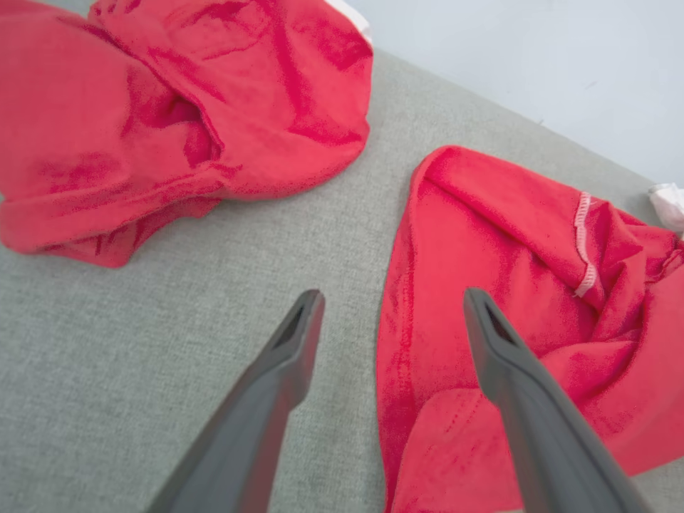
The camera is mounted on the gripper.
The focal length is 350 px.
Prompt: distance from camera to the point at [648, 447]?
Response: 15.6 centimeters.

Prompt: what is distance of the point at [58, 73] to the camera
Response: 12.5 centimeters.

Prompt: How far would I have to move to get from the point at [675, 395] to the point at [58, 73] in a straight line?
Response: 29.9 centimeters.

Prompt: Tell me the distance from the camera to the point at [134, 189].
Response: 12.4 centimeters.

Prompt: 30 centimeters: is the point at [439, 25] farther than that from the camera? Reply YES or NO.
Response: YES.

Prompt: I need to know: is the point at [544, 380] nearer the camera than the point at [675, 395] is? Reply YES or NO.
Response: YES.

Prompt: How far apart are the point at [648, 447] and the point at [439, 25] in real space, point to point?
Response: 58.9 centimeters.

